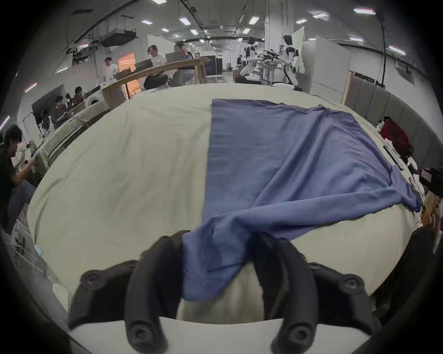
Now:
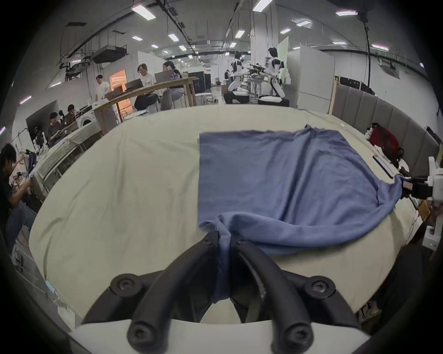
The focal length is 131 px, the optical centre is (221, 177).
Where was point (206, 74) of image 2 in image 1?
[217, 59]
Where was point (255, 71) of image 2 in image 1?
[268, 57]
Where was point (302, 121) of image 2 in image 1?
[315, 102]
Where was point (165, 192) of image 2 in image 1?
[173, 143]
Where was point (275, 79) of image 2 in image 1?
[289, 67]
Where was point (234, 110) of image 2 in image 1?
[246, 87]
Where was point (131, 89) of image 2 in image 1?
[141, 68]
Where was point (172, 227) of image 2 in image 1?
[177, 173]
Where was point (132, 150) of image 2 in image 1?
[141, 116]
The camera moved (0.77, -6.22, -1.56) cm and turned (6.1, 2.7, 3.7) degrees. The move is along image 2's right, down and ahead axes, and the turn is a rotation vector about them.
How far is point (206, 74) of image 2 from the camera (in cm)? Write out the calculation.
Match in image 1: (217, 59)
Lens distortion: too large to triangulate
Depth ≈ 596.1 cm
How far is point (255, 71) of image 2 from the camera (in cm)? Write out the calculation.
Match in image 1: (268, 57)
Lens distortion: too large to triangulate
Depth ≈ 231.1 cm
